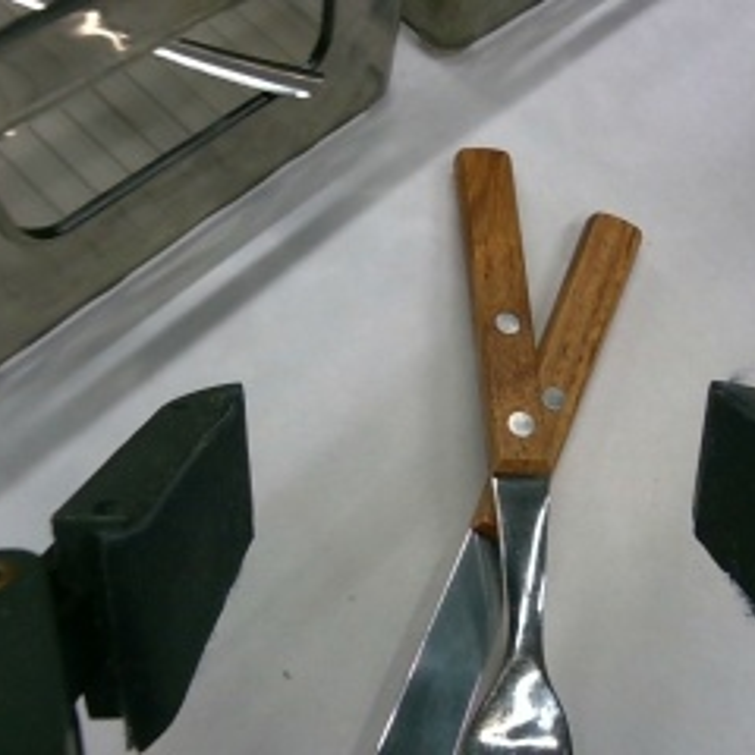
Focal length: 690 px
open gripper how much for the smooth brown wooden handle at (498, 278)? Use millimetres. Just about 15 mm.
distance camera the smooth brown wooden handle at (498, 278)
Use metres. Roughly 0.171 m from the viewpoint.
